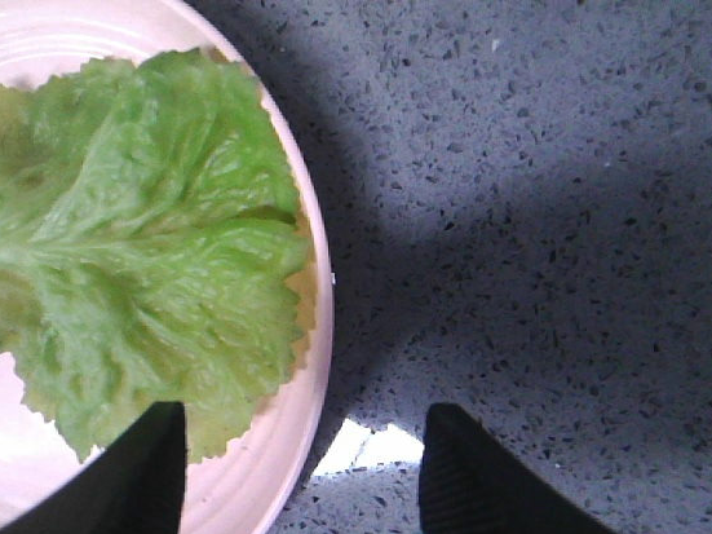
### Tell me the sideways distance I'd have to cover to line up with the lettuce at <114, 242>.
Should be 5 centimetres to the left.

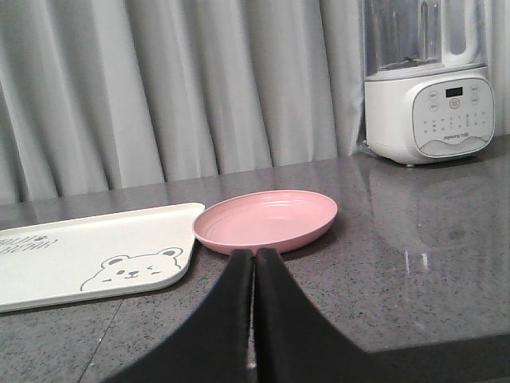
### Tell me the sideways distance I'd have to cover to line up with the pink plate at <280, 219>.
Should be 4 centimetres to the right.

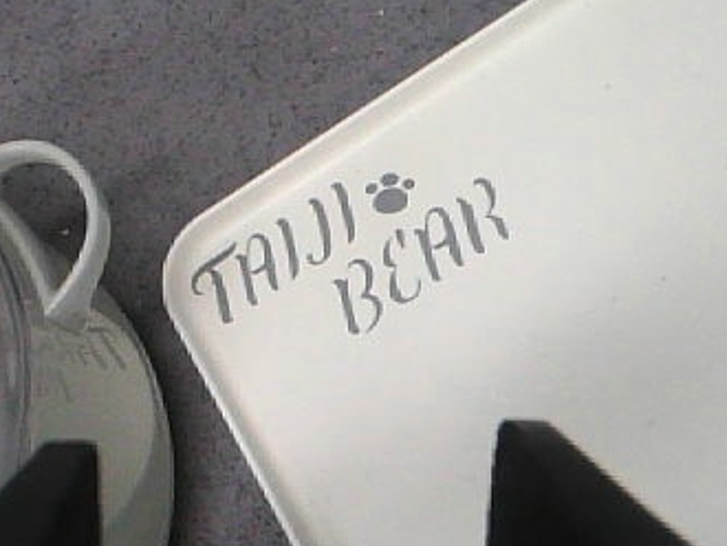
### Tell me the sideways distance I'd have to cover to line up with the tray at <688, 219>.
Should be 16 centimetres to the right.

